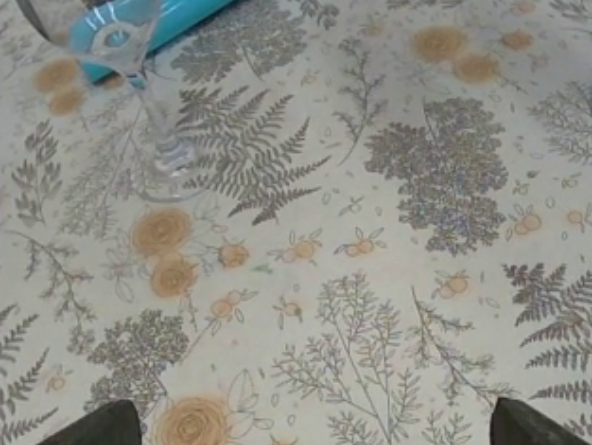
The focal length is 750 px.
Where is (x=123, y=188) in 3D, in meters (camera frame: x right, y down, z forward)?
(-0.116, -0.022, 0.515)

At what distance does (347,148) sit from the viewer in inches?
19.47

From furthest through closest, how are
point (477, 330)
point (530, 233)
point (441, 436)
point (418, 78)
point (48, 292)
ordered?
point (418, 78) → point (48, 292) → point (530, 233) → point (477, 330) → point (441, 436)

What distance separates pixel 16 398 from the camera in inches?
16.48

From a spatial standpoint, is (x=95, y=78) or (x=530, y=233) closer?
(x=530, y=233)

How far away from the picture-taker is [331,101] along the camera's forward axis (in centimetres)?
52.9

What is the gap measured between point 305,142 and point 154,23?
0.126 m

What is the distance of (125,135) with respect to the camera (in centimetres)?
55.2

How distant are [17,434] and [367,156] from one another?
26.8 cm

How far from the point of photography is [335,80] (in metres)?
0.542

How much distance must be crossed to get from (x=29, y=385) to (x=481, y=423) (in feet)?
0.834

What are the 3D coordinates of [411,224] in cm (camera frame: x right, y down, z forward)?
(6.8, 0.2, 44.1)

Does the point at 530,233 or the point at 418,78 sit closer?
the point at 530,233

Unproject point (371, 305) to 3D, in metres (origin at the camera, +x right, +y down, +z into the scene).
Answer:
(0.042, 0.046, 0.409)

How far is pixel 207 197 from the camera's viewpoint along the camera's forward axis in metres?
0.492

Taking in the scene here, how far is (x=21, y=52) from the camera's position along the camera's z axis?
65.6 centimetres

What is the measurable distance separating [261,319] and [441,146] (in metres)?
0.162

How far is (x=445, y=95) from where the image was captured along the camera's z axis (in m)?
0.508

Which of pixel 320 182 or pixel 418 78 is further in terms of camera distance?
pixel 418 78

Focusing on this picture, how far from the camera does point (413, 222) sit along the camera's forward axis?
442 mm

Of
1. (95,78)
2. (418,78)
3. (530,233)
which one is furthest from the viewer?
(95,78)

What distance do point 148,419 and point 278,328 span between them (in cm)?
8.6

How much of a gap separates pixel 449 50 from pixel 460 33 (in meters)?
0.020
